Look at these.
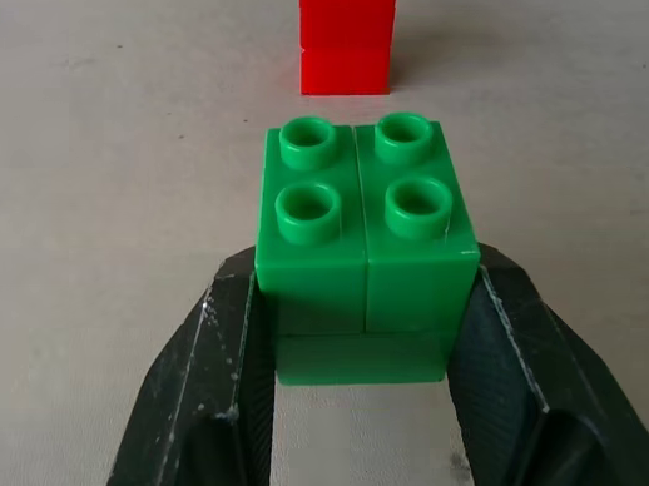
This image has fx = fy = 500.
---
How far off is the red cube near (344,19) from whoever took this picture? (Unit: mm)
167 millimetres
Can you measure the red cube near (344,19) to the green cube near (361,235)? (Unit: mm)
119 millimetres
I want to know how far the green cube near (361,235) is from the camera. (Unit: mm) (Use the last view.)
75 millimetres
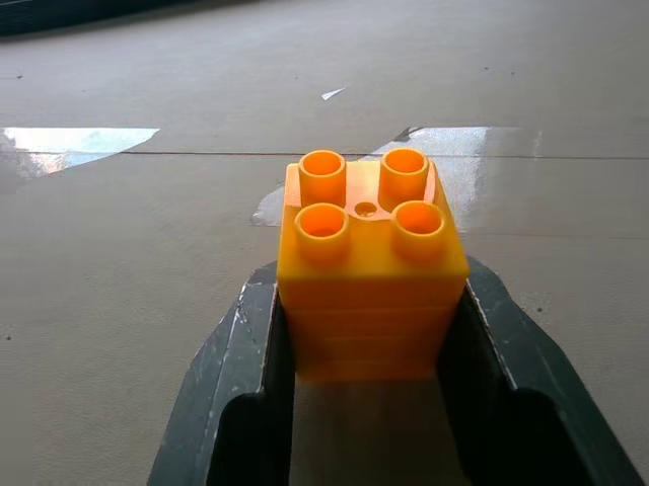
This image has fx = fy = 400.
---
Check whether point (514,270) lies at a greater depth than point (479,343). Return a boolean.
true
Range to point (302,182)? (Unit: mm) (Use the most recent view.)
80 millimetres
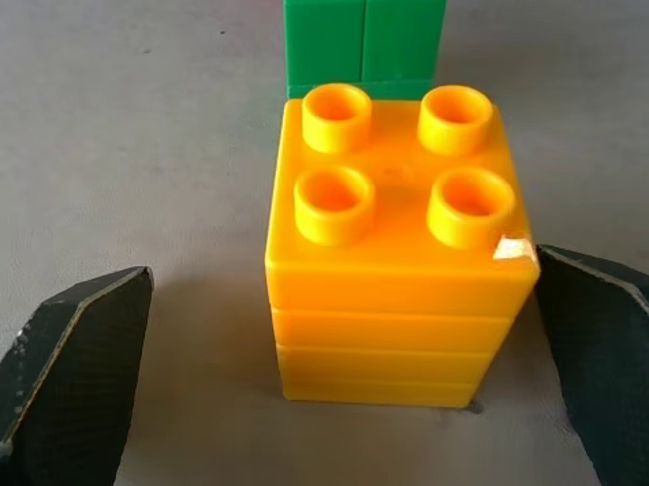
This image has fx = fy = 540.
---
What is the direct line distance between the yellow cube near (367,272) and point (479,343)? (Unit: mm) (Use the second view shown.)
21 millimetres
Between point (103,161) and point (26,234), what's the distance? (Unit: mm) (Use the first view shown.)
34 millimetres
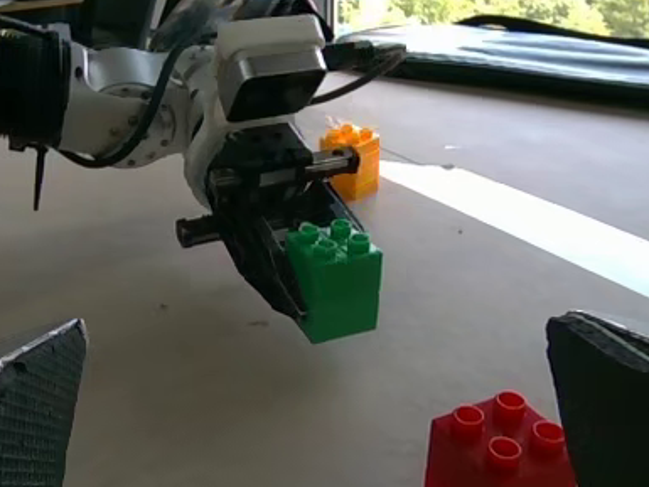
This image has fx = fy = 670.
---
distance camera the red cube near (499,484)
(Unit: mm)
178 millimetres
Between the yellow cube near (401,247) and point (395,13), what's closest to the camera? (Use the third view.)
the yellow cube near (401,247)
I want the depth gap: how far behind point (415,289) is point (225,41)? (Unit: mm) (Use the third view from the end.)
218 millimetres
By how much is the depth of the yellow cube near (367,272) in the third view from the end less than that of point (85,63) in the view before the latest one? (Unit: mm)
82 millimetres
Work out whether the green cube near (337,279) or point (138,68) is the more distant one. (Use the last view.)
point (138,68)
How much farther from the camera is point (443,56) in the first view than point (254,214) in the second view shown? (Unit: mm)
51 millimetres
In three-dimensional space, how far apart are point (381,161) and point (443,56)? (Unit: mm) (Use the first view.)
135 millimetres
